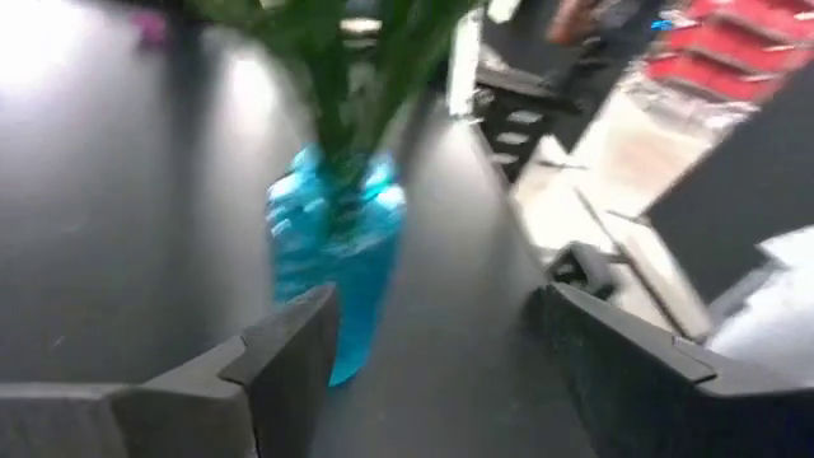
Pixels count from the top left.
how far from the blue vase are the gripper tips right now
roughly 0.065 m
